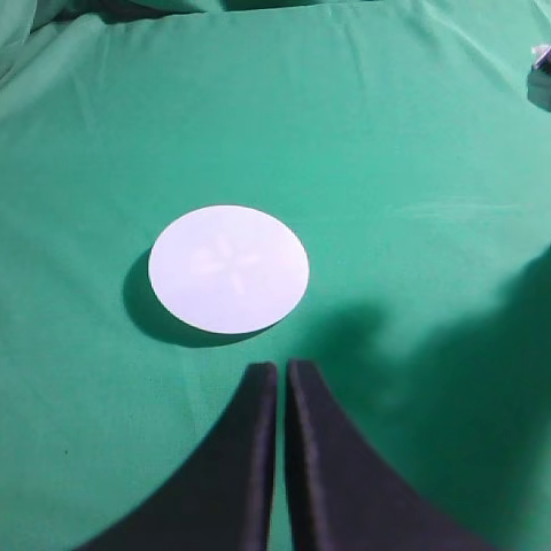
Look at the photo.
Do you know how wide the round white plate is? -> 4.6 inches
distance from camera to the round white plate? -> 16.5 inches
